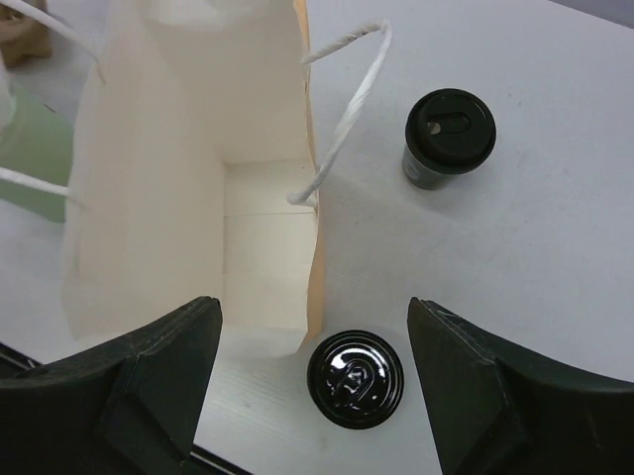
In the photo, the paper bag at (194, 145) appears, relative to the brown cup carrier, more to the right.
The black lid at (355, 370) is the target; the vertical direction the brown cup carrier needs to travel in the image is down.
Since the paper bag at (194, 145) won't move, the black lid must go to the left in the image to meet it.
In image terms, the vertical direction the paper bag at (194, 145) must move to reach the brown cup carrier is up.
